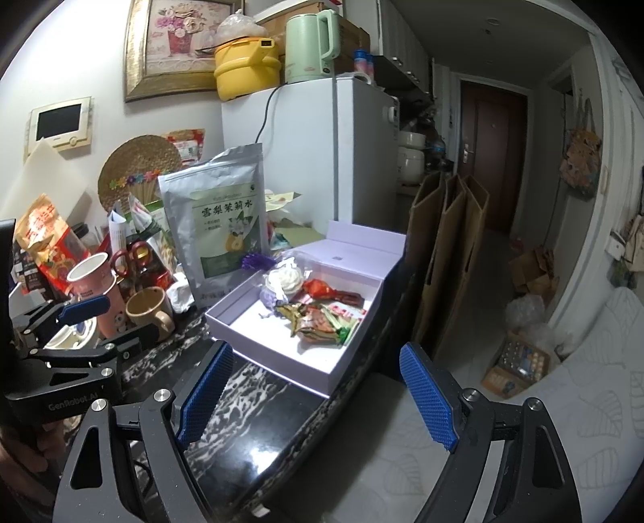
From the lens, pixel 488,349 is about 116.9cm away.
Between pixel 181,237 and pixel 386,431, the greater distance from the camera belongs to pixel 386,431.
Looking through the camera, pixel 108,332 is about 30.8cm away.
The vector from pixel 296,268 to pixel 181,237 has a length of 22.2cm.
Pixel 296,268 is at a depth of 47.7cm.
